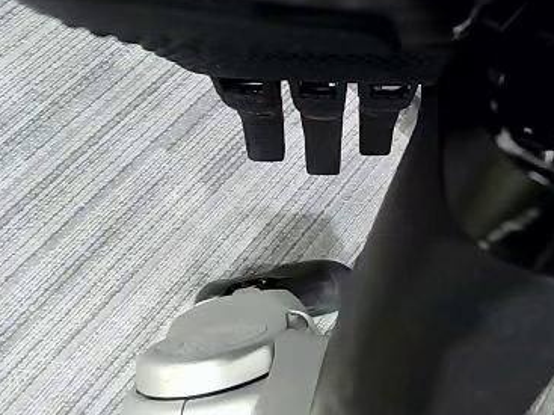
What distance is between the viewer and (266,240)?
66.3 cm

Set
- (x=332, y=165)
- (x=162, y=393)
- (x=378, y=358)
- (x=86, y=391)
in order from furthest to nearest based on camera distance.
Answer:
1. (x=86, y=391)
2. (x=162, y=393)
3. (x=332, y=165)
4. (x=378, y=358)

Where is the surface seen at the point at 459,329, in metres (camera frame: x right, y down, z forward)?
(0.030, 0.021, 0.074)

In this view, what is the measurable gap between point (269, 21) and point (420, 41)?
23 millimetres

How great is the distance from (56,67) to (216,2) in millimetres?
700

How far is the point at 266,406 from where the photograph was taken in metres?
0.21

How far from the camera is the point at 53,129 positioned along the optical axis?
0.67 m

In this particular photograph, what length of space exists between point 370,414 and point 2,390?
658 millimetres

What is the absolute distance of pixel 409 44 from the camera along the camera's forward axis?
0.07 meters

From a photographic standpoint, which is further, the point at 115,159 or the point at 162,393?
the point at 115,159

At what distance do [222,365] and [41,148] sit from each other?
516mm

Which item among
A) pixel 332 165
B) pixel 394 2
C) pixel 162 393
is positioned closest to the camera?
pixel 394 2

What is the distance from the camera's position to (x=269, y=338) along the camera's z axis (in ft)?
0.91

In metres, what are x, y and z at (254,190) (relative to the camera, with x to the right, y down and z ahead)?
(-0.030, -0.025, 0.670)

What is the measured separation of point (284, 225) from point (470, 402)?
1.919 ft

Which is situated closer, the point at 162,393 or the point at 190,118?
the point at 162,393

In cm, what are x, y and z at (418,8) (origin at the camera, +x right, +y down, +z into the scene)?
(2.0, -2.9, 6.1)

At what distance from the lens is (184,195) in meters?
0.67

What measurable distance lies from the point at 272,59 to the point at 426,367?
0.202 feet

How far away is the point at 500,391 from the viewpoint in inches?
3.11

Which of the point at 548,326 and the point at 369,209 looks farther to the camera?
the point at 369,209

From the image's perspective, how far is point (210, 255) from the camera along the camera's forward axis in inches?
25.95

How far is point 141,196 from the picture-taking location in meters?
0.67
